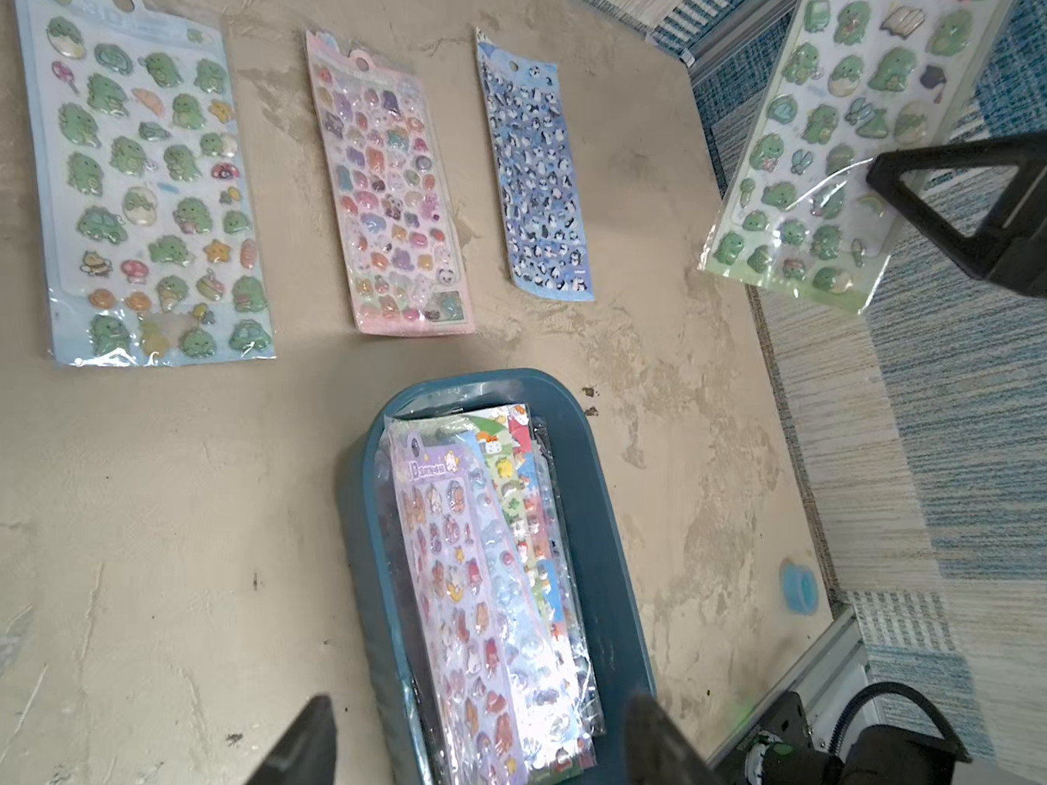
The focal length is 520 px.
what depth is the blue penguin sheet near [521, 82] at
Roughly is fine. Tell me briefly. From the lens, the blue penguin sheet near [521, 82] is about 46 cm away.
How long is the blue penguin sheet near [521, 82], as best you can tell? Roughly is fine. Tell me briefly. Measured end to end, the blue penguin sheet near [521, 82] is approximately 21 cm.
